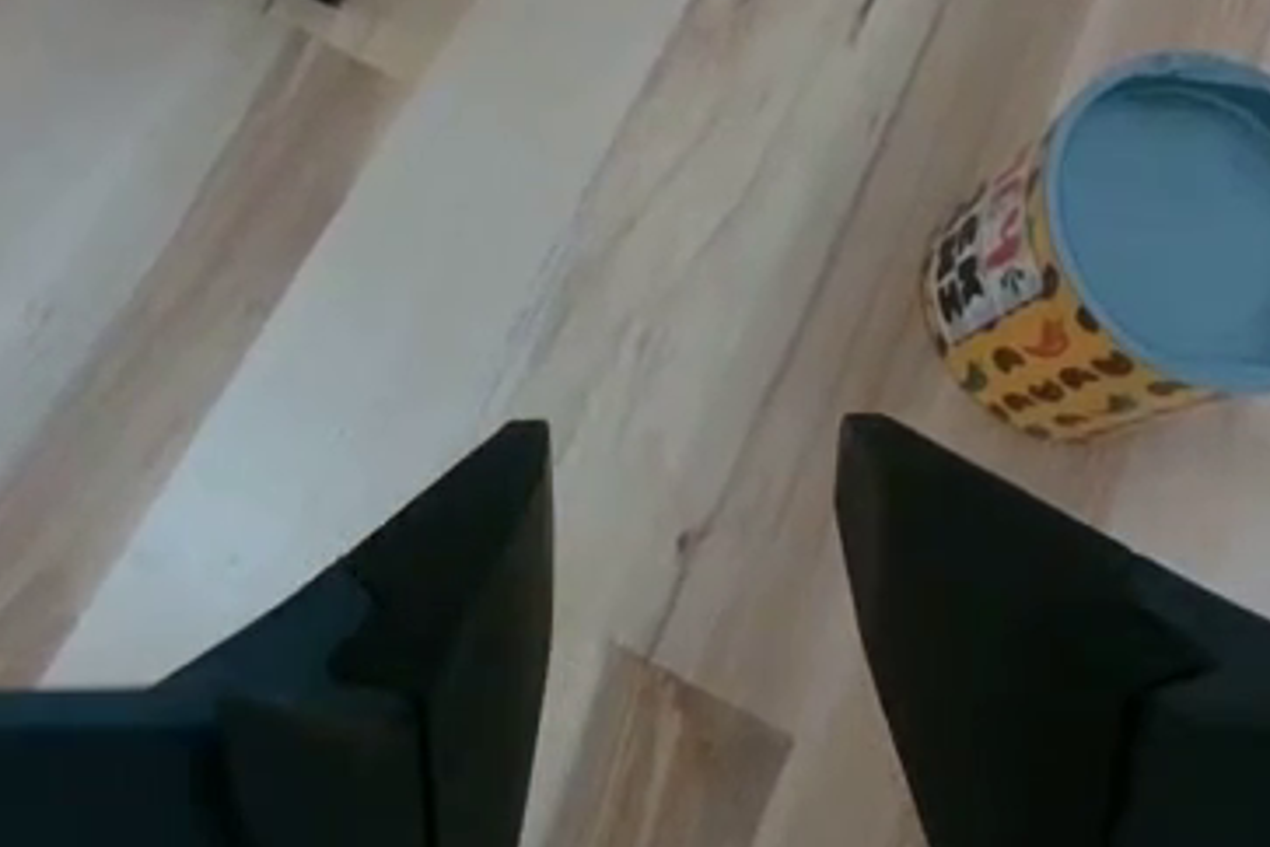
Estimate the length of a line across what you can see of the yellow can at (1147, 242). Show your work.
Real size: about 6.1 cm
Opposite edges: (1106, 75), (1187, 405)
Size in pixels = sqrt((1187 - 1106)^2 + (405 - 75)^2) = 340 px
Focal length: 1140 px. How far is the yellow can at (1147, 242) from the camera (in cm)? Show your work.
Depth = focal length * real size / size in pixels = 1140 * 6.1 / 340 = 20.5 cm
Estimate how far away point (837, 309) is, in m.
0.248
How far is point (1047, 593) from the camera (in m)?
0.069
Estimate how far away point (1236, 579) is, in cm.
23.9
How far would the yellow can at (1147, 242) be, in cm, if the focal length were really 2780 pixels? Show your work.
Depth = focal length * real size / size in pixels = 2780 * 6.1 / 340 = 49.9 cm
